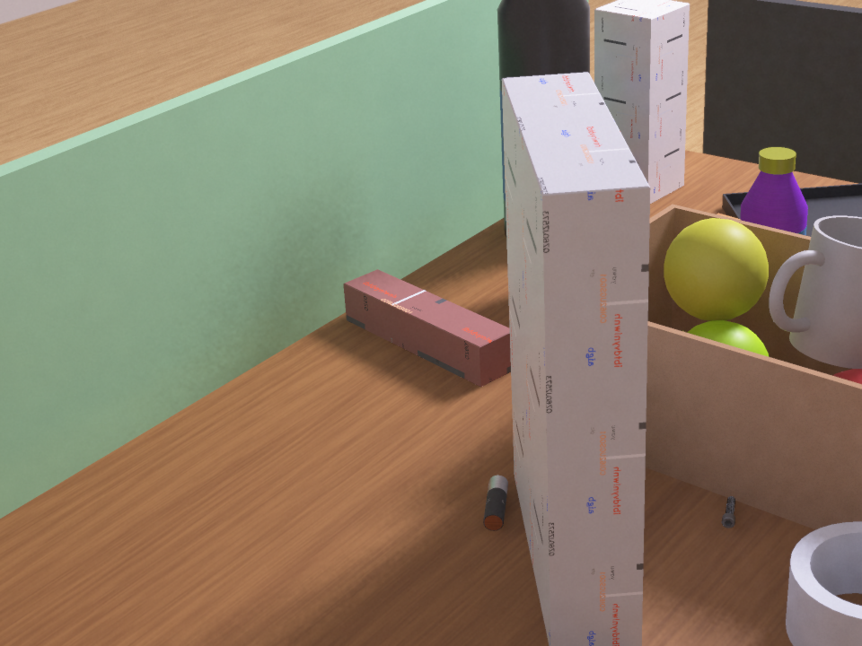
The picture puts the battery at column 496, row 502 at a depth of 1.01 metres.
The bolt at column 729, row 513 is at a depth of 0.99 metres.
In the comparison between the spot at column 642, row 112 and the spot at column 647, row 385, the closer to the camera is the spot at column 647, row 385.
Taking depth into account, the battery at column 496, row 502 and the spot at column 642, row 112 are 0.60 metres apart.
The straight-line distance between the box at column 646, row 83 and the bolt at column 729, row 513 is 0.59 metres.
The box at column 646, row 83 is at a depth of 1.45 metres.
